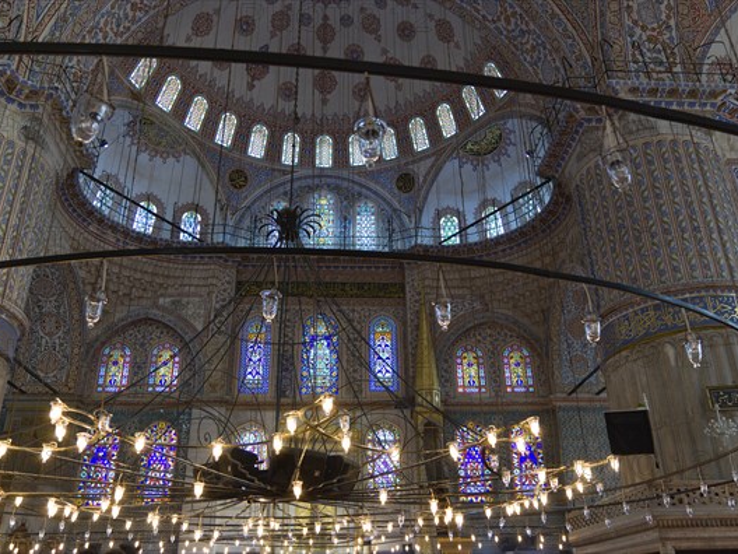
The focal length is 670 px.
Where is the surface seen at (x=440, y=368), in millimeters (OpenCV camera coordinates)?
(1560, 1983, 14560)

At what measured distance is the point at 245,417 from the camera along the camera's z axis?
14151mm

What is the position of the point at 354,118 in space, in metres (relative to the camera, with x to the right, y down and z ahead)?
(-0.36, -3.96, 16.80)

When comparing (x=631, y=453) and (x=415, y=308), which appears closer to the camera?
(x=631, y=453)

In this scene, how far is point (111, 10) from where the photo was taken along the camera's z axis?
11698 millimetres

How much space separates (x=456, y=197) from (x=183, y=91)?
688 centimetres

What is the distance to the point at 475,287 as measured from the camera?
14.9 meters

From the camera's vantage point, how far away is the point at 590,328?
5.53m

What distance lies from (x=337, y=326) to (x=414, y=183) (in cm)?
396

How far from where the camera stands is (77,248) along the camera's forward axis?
1360 cm

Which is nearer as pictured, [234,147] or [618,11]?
[618,11]

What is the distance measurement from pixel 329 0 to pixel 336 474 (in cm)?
1230

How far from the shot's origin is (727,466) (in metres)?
8.03

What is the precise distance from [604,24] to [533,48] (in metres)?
1.59

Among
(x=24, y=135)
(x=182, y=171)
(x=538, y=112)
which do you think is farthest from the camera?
(x=182, y=171)

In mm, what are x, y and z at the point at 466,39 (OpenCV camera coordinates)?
(2199, -5360, 15208)

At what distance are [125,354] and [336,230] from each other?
554cm

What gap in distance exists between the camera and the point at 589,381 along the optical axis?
14.1 metres

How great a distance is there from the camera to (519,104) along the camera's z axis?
1415 cm

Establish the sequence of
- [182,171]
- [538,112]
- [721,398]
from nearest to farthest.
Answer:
[721,398]
[538,112]
[182,171]

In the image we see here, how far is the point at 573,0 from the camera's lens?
11.2 metres

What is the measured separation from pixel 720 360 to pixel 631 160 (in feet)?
10.7

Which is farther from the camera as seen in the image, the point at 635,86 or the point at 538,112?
the point at 538,112
